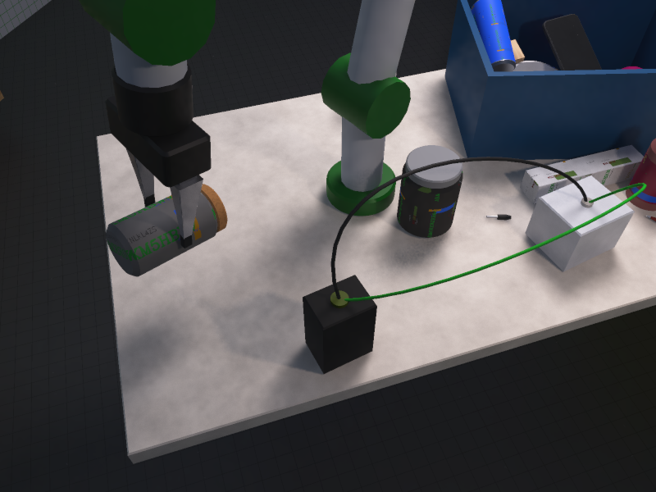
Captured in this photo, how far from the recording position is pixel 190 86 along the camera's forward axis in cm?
56.5

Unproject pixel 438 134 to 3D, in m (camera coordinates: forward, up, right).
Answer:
(1.062, 0.203, 0.202)

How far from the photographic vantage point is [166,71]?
528mm

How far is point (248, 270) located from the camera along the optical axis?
0.860 metres

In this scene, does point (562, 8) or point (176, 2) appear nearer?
point (176, 2)

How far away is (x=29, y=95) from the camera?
2.412m

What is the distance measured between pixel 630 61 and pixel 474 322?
71.6 centimetres

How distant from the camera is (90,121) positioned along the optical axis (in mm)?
2296

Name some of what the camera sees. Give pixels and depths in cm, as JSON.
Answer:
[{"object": "box", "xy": [580, 168], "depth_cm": 94.3}]

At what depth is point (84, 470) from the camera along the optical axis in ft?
4.624

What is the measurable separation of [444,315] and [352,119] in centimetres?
30.0

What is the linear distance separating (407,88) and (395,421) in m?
0.961

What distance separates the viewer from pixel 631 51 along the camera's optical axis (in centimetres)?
113.9

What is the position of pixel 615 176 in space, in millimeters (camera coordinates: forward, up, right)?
(962, 115, 476)

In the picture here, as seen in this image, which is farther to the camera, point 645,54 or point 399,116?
point 645,54

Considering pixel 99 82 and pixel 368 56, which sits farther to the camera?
pixel 99 82

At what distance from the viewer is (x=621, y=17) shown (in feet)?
3.560

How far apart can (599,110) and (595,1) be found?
0.856 feet
